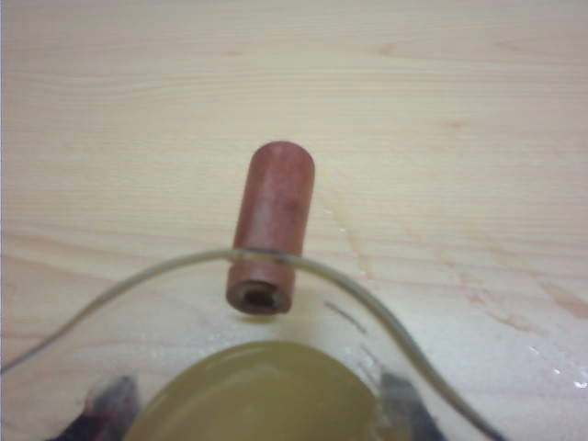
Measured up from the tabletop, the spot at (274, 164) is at 2 in.
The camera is 4 in above the tabletop.
